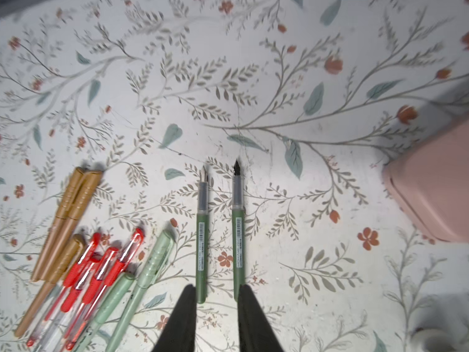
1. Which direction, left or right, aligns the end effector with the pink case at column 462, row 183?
right
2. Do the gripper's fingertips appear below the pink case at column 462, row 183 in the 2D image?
yes
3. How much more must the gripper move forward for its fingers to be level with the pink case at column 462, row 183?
~66 mm
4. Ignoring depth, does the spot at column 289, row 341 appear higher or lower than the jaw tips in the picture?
lower
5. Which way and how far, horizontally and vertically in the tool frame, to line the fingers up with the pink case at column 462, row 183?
right 166 mm, up 21 mm
